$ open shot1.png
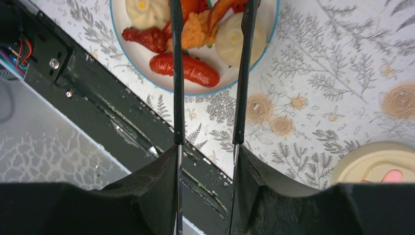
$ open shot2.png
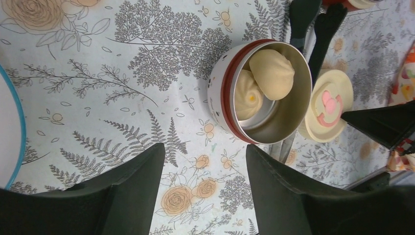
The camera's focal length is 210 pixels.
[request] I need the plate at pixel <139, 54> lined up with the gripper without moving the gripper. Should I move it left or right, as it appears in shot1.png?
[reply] Right
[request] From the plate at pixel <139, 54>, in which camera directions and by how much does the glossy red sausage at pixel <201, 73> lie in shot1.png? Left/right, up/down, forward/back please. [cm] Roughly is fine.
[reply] Right 8 cm; down 3 cm; back 2 cm
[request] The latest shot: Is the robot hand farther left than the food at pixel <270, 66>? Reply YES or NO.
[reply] YES
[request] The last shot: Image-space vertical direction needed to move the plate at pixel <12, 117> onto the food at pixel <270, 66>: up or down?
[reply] Up
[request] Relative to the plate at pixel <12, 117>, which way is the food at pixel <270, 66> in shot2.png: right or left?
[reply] Right
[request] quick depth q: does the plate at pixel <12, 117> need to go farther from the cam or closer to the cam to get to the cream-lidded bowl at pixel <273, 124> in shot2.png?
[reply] Farther
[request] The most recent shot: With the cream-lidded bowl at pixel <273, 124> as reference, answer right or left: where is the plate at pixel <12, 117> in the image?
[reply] Left
